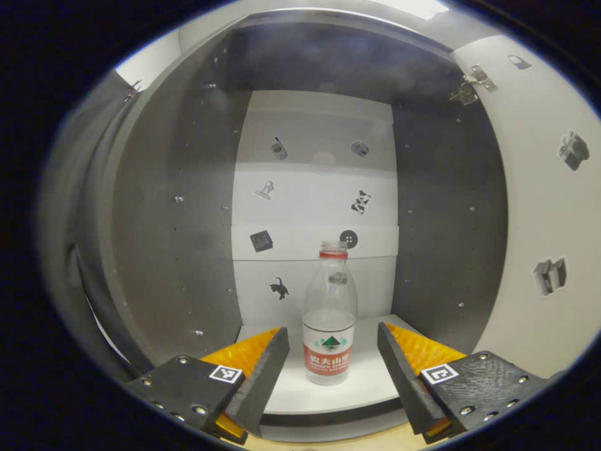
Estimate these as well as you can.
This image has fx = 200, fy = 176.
Query: Does the camera see the spot at pixel x=425, y=180 at a greater distance than the spot at pixel x=479, y=259? True or false?
Result: true
Query: How far away does the spot at pixel x=313, y=217 sit from the point where this was shot? Roughly is fine.
Result: about 421 millimeters
Query: What's the camera depth reading for the spot at pixel x=330, y=272? Roughly is fine.
Result: about 197 millimeters
Query: Distance between the spot at pixel x=162, y=225 and the spot at pixel x=479, y=259 please
Roughly is fine.
Result: about 368 millimeters
Query: Of the spot at pixel x=220, y=115 and the spot at pixel x=162, y=225, which sits deeper in the scene?
Result: the spot at pixel x=220, y=115
